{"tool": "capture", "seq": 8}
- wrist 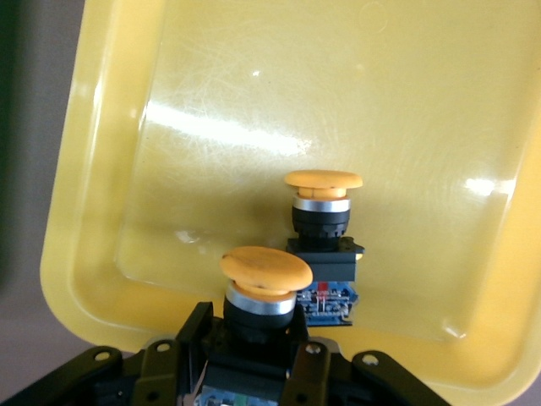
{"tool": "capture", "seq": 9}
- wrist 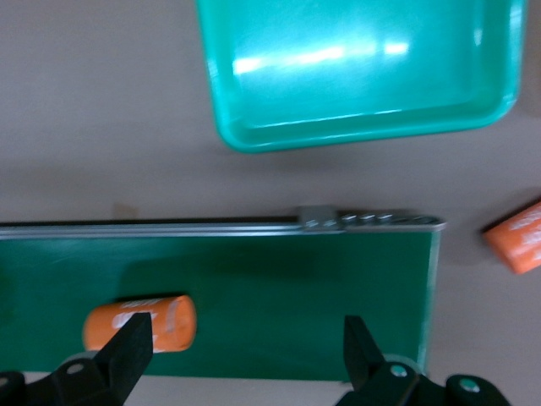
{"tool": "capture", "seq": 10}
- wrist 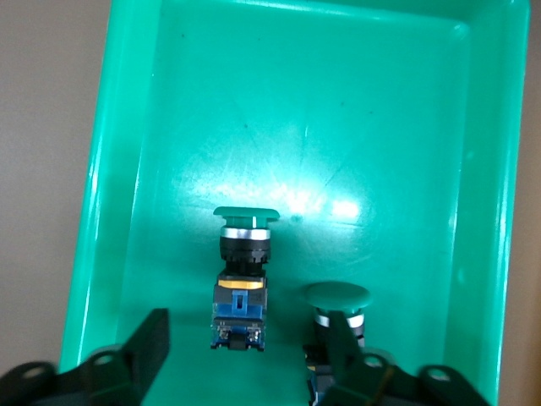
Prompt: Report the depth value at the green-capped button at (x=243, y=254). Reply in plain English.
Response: The image puts the green-capped button at (x=243, y=254) at a depth of 17.4 centimetres.

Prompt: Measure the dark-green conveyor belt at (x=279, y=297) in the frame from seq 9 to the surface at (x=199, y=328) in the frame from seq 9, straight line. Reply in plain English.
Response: Going straight from the dark-green conveyor belt at (x=279, y=297) in the frame from seq 9 to the surface at (x=199, y=328) in the frame from seq 9 covers 8.2 centimetres.

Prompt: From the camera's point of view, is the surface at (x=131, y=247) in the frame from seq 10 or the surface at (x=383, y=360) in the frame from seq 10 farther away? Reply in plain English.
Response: Between the surface at (x=383, y=360) in the frame from seq 10 and the surface at (x=131, y=247) in the frame from seq 10, the more distant from the lens is the surface at (x=131, y=247) in the frame from seq 10.

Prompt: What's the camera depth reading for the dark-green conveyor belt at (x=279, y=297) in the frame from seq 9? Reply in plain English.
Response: The camera depth at the dark-green conveyor belt at (x=279, y=297) in the frame from seq 9 is 28.4 centimetres.

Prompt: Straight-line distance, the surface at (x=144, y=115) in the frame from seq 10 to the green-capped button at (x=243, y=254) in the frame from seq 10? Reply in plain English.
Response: A straight line from the surface at (x=144, y=115) in the frame from seq 10 to the green-capped button at (x=243, y=254) in the frame from seq 10 would be 11.6 centimetres long.

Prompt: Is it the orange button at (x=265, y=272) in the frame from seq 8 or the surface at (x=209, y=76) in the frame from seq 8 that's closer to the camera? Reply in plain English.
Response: Between the surface at (x=209, y=76) in the frame from seq 8 and the orange button at (x=265, y=272) in the frame from seq 8, the nearer to the camera turns out to be the orange button at (x=265, y=272) in the frame from seq 8.

